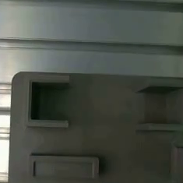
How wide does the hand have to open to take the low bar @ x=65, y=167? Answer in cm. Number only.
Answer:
1.8
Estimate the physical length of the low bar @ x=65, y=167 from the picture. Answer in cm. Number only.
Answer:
5.5
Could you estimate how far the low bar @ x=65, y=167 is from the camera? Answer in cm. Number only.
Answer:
25.4
